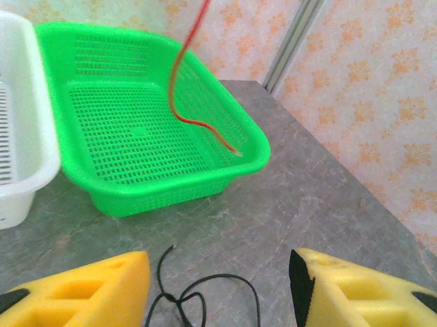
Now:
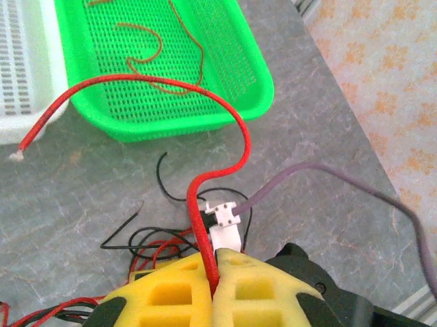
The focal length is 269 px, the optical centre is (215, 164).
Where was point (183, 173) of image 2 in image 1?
[189, 244]
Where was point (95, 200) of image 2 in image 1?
hidden
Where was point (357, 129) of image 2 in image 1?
[352, 180]
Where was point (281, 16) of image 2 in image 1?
[253, 95]
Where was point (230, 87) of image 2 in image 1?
[223, 151]
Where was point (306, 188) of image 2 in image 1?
[324, 244]
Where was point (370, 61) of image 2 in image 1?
[342, 119]
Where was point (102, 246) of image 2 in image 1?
out of view
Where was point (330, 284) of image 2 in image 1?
moved
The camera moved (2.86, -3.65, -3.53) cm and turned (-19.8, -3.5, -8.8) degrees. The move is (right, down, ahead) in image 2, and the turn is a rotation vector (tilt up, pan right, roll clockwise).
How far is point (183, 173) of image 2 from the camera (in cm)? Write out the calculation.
In image 1: (189, 244)
Lens distortion: small
Corrected for the turn = (189, 244) rotated by (19.8, 3.5, 8.8) degrees = (202, 146)
Disparity in y = 146 − 173 = -27 px
Pixels from centre = 146 − 164 = -18 px
Depth = (focal length × move down − pixels from centre × move ahead) / disparity = (269 × (-3.65) − (-18) × (-3.53)) / (-27) = (-981.85 − 63.54) / (-27) = -1045.39 / (-27) = 38.7 cm
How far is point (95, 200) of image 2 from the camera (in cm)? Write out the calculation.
In image 1: hidden, so can't triangulate
Depth ≈ 33.5 cm
